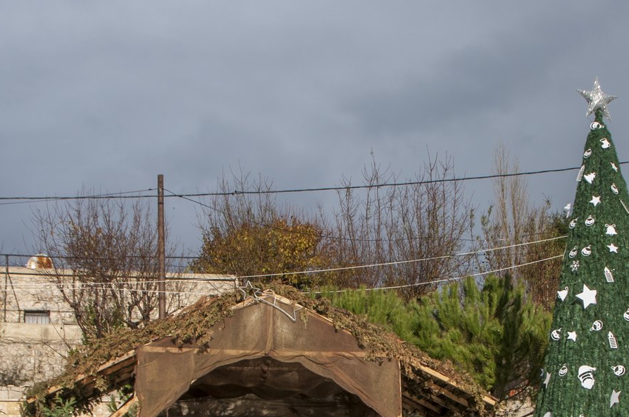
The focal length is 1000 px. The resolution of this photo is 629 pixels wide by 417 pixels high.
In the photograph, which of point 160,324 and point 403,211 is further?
point 403,211

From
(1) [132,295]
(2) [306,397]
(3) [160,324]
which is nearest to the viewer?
(3) [160,324]

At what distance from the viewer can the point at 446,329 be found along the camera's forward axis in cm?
1815

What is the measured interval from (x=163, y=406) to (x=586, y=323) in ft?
20.1

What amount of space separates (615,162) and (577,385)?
336cm

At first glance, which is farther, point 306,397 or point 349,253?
point 349,253

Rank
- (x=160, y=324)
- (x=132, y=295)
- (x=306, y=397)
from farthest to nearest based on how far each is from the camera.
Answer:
1. (x=132, y=295)
2. (x=306, y=397)
3. (x=160, y=324)

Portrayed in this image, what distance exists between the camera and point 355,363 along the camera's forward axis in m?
15.0

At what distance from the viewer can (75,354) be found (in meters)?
15.4

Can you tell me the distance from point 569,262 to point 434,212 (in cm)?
1640

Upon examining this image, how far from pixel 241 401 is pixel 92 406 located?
8.35 feet

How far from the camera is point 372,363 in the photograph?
1505 cm

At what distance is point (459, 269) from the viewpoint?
30.0m

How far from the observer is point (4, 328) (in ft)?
96.6

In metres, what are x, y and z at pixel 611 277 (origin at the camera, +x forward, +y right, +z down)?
(13.26, 4.04, 0.92)

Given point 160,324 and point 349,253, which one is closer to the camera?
point 160,324

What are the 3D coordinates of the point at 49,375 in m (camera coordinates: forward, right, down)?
(28.22, -7.20, 4.61)

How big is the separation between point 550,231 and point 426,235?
6368 millimetres

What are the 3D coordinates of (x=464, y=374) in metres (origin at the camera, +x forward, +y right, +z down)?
(15.49, 2.36, 2.62)

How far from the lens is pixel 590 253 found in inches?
531

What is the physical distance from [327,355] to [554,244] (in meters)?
19.0

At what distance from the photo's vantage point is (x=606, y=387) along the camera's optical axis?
12.6 metres

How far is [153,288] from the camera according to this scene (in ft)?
91.6
